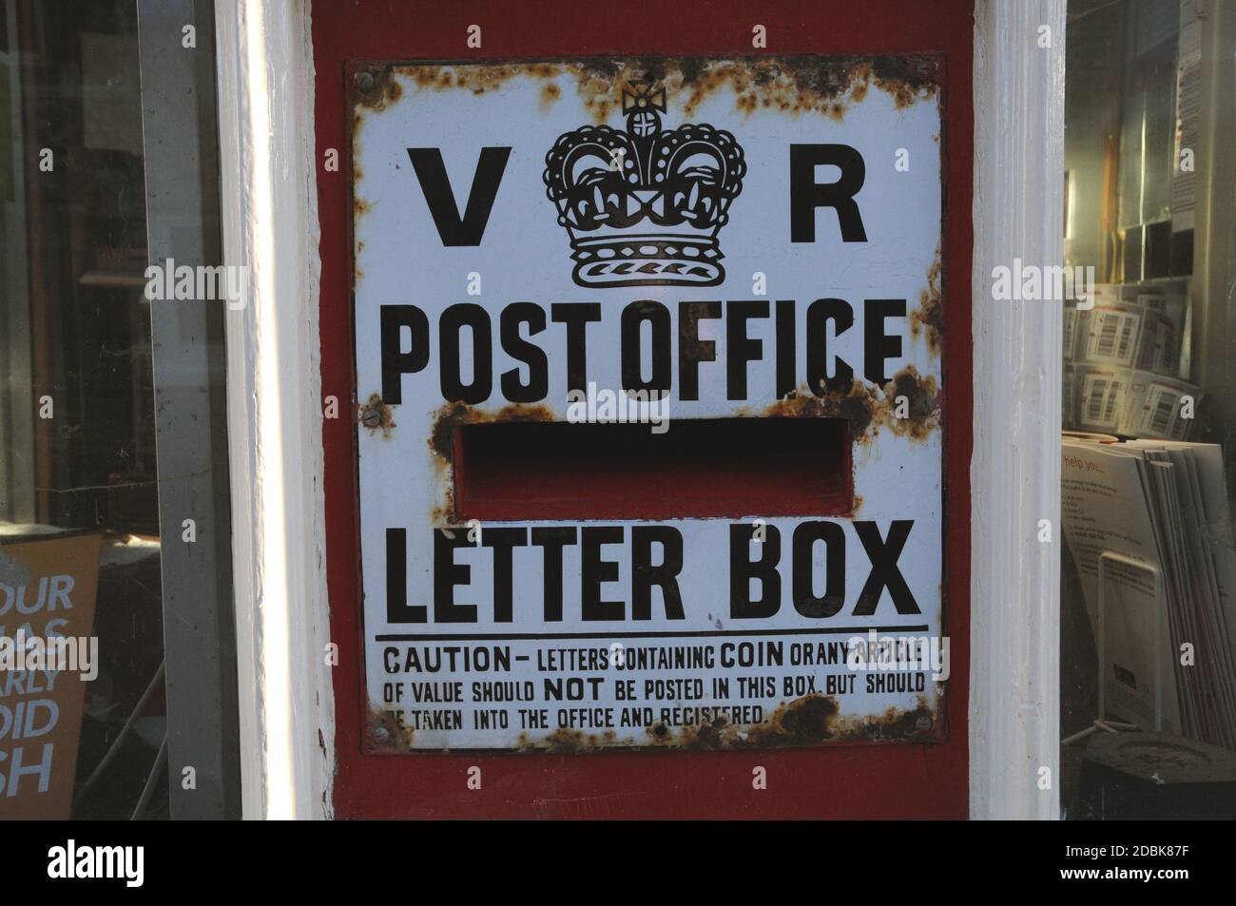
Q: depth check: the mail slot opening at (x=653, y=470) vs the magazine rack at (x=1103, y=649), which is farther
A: magazine rack
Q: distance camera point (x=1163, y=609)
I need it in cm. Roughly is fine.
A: 103
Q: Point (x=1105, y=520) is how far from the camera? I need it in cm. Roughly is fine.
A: 104
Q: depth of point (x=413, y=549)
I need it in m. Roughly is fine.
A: 0.81
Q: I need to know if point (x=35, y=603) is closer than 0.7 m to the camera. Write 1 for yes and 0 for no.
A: 0
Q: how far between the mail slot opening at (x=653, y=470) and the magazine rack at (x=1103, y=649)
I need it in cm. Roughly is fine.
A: 35
